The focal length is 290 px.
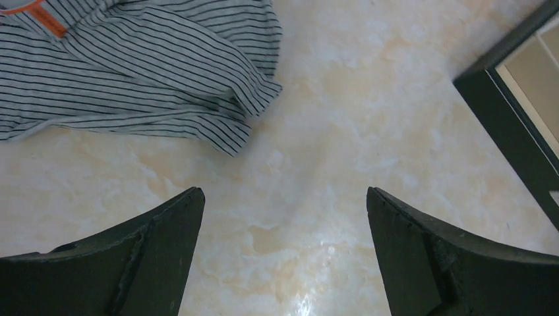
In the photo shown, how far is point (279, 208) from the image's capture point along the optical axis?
28.2 cm

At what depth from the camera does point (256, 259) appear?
277 millimetres

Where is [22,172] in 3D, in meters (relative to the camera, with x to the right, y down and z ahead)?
(-0.229, 0.012, 0.246)

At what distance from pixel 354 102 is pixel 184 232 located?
22.8 cm

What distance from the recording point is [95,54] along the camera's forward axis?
25.0 cm

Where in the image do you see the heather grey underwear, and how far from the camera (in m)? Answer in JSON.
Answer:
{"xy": [132, 66], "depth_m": 0.253}

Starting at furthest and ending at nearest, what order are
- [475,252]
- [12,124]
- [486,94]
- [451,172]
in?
[451,172], [486,94], [12,124], [475,252]

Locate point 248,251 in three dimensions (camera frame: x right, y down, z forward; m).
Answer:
(-0.035, 0.091, 0.276)

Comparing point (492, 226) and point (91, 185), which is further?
point (492, 226)

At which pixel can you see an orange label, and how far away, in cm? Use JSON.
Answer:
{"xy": [49, 23], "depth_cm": 22.9}

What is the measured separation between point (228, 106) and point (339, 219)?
15.7 centimetres

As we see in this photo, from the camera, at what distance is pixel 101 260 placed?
2.70 inches

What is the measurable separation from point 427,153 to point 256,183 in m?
0.19

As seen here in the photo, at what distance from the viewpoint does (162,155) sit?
26.5 cm

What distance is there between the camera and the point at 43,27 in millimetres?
231

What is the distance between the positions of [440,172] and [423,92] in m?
0.09

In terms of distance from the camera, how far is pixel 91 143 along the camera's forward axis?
25.5 cm

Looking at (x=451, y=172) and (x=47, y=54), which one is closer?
(x=47, y=54)

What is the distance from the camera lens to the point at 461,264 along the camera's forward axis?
6.9 centimetres
